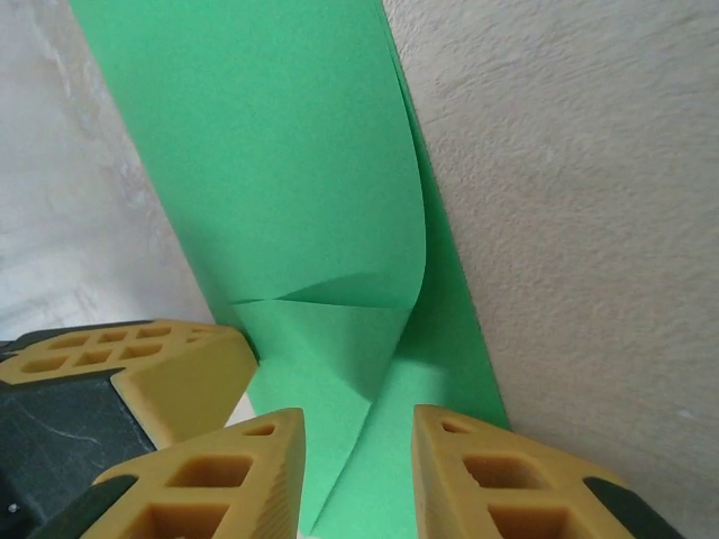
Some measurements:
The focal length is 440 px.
The z-distance from the camera to pixel (588,137) is 6 cm.
Along the camera's viewing axis, pixel (149,344) is 13 cm out.
The distance separating pixel (152,177) and pixel (588,137) is roughly 13 cm.
Pixel (374,51) lies at roughly 7 cm from the camera.
Measured from the camera, pixel (635,239) is 6 cm away.
From where the picture was taken, pixel (260,37) is about 9 cm away.
